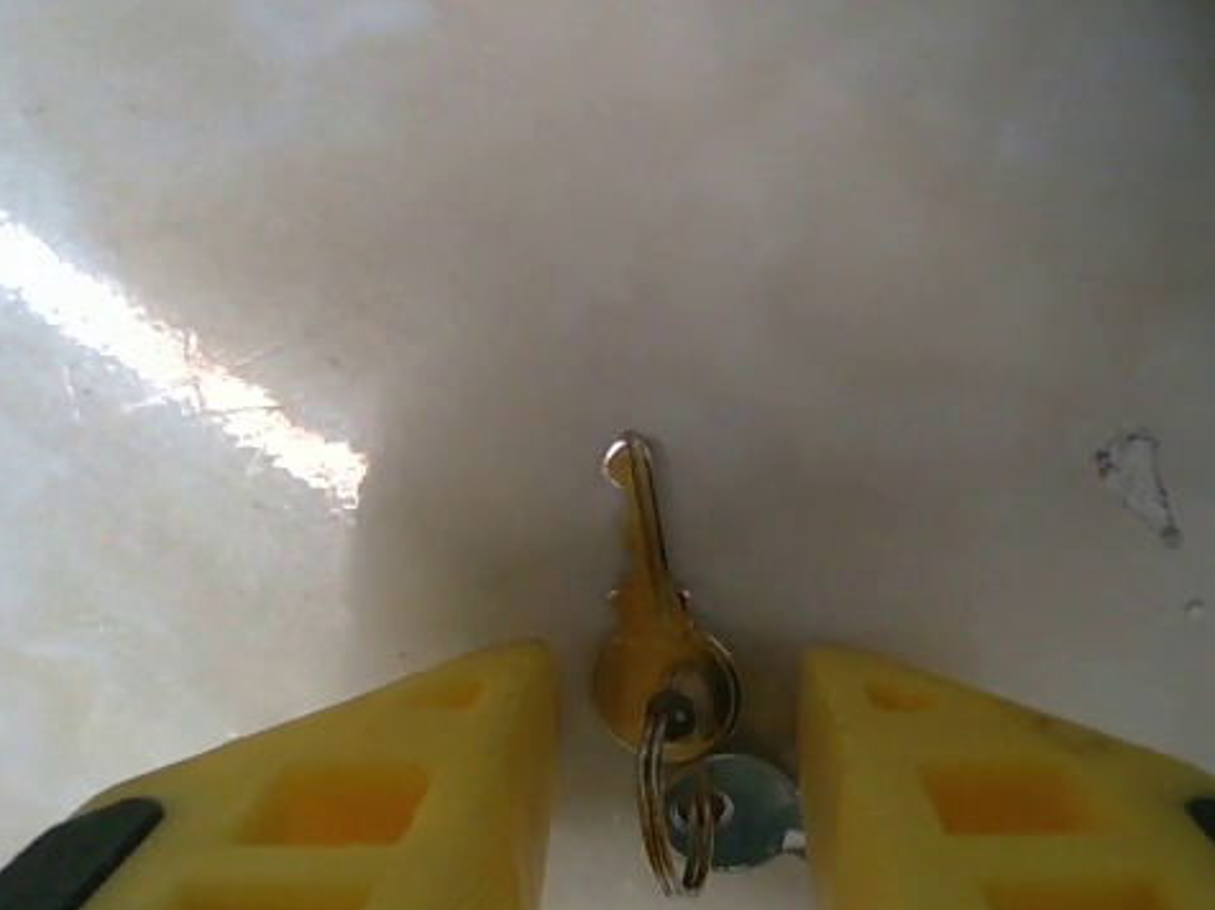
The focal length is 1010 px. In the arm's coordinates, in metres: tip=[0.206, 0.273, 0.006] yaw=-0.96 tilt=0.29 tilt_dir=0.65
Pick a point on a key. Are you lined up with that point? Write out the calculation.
Key: at (658, 650)
Spot straight below the gripper: (680, 695)
Gap right in the picture ≈ -0.002 m
Gap up in the picture ≈ 0.005 m
Picture right, in the arm's axes = (cos(yaw), sin(yaw)) = (cos(-0.96), sin(-0.96)) = (0.574, -0.819)
Picture up, in the arm's axes = (-sin(yaw), cos(yaw)) = (0.819, 0.574)
Move = gap right * picture right + gap up * picture up = -0.002 * (0.574, -0.819) + 0.005 * (0.819, 0.574) = (0.003, 0.005) m
Goal = tip + move = (0.206, 0.273) + (0.003, 0.005) = (0.209, 0.278) m
Length of the move = sqrt(0.003^2 + 0.005^2) = 0.006 m
Lined up (within 0.02 m)? 0.006 < 0.02, so yes
